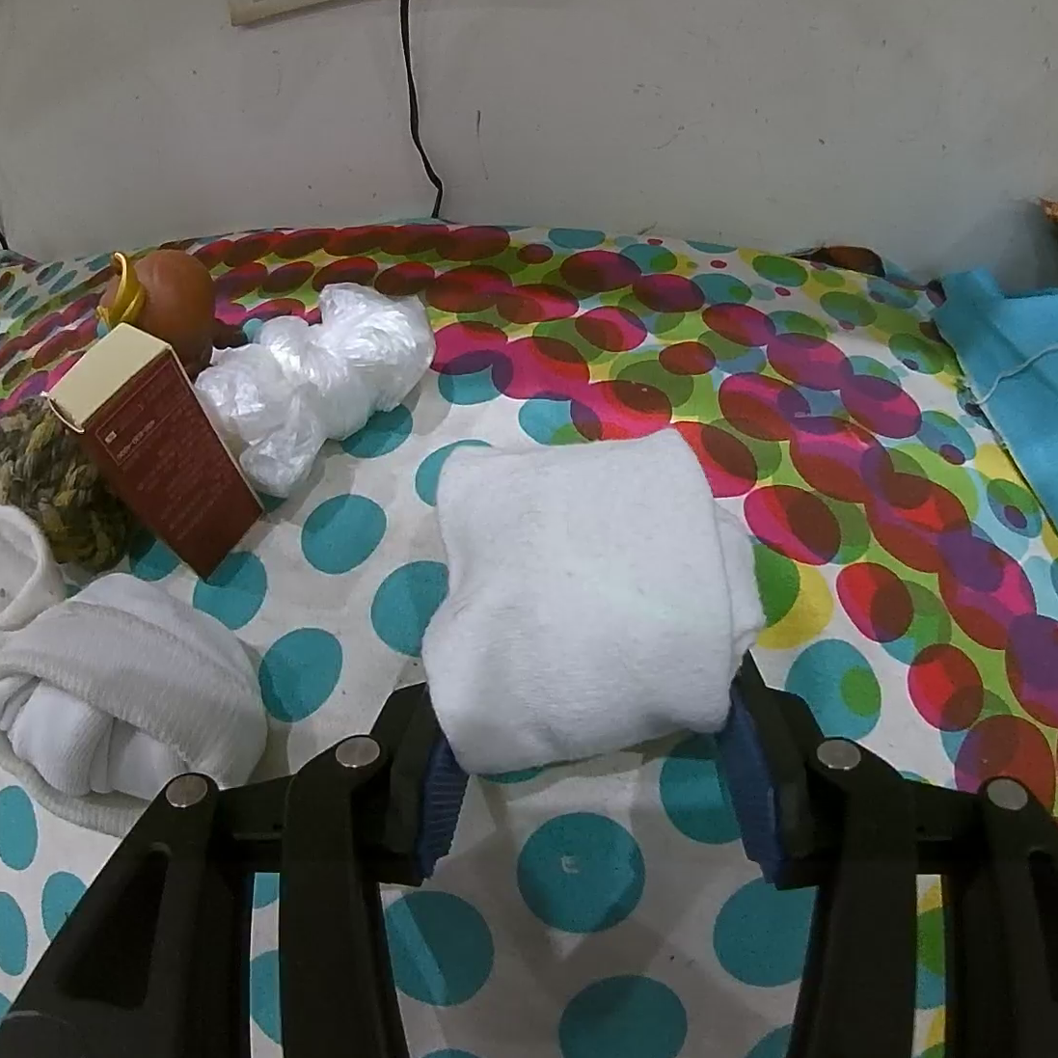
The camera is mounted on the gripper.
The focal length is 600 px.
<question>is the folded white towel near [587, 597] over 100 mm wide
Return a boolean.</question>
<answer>False</answer>
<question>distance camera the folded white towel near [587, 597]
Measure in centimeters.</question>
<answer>8.9 cm.</answer>
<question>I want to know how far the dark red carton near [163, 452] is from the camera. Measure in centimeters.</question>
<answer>10.9 cm.</answer>
